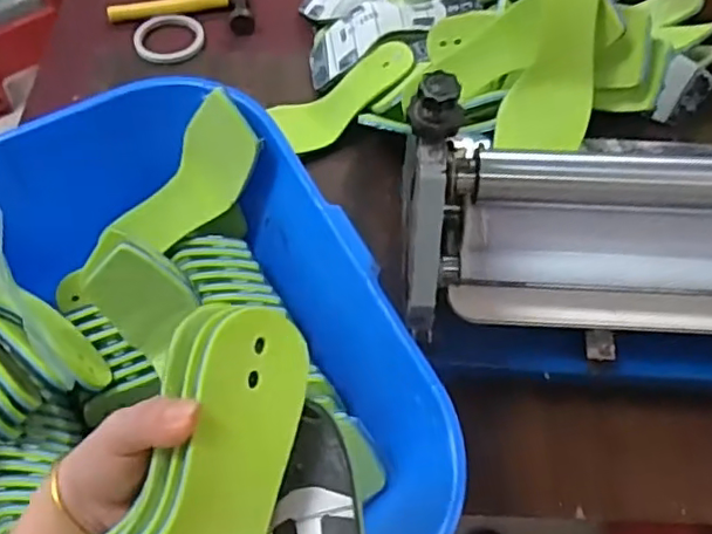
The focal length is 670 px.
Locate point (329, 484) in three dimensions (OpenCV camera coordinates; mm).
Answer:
(-13, 110, 342)

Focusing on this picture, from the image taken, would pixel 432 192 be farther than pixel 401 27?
No

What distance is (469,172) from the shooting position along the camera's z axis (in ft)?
1.85

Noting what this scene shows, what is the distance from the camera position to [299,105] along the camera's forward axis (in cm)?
85.3

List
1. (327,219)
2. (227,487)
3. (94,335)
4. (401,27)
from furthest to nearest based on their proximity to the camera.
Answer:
(401,27) → (94,335) → (327,219) → (227,487)

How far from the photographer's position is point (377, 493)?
1.827ft

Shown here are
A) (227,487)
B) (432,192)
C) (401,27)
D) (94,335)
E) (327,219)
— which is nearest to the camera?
(227,487)

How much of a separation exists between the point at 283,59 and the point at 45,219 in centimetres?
38.7

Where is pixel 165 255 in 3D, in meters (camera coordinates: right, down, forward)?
(-0.182, -0.011, 0.640)

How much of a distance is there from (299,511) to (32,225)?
18.27 inches

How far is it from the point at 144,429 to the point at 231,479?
0.05 m

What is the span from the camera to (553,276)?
0.61 metres

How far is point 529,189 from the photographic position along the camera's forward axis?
1.953ft

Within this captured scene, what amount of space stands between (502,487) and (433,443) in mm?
174

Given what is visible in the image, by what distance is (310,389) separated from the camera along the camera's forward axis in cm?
57.4

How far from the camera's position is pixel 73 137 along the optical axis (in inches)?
26.39

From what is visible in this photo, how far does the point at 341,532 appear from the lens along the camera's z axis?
0.34 metres

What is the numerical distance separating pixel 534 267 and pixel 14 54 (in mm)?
1460

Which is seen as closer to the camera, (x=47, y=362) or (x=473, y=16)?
(x=47, y=362)

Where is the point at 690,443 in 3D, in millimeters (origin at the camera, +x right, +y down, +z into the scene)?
(321, 170, 661)

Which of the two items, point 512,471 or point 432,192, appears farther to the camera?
point 512,471

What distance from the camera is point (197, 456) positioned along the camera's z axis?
31.0cm

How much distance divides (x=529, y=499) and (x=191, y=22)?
0.73 m
